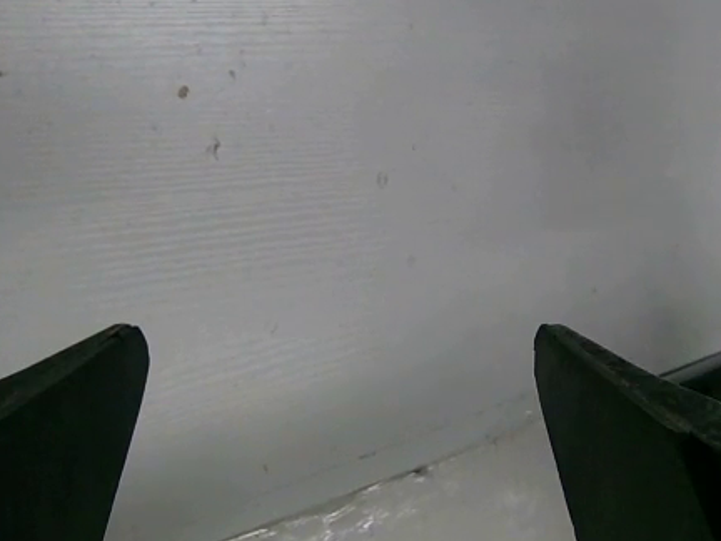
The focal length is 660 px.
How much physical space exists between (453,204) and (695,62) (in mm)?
246

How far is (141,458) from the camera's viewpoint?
0.932ft

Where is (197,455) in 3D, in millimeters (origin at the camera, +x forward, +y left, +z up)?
(298, 74, -84)

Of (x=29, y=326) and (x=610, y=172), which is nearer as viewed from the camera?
(x=29, y=326)

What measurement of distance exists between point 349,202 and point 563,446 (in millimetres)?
215

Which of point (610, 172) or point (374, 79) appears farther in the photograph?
point (610, 172)

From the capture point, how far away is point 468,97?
14.25 inches

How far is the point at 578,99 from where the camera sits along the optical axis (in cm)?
40.6

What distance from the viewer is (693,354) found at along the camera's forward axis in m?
0.489

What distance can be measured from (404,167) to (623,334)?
0.211m

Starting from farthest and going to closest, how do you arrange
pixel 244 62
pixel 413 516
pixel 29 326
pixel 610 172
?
pixel 610 172 > pixel 413 516 > pixel 244 62 > pixel 29 326

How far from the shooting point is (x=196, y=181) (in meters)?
0.288

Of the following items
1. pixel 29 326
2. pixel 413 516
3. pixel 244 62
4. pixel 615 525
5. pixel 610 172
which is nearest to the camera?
pixel 615 525

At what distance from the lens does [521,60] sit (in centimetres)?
38.0

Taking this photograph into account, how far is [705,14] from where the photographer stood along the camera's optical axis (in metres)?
0.468

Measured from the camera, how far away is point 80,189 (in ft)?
0.867

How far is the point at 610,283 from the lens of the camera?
43.5 centimetres

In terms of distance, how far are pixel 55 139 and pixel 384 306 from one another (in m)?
0.174

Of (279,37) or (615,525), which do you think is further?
(279,37)

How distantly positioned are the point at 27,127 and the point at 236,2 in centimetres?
10.6

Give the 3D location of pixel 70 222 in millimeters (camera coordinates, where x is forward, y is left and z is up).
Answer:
(263, 117, 19)

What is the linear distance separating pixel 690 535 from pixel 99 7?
272mm

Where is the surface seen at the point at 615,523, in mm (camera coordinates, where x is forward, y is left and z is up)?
(105, -41, -41)
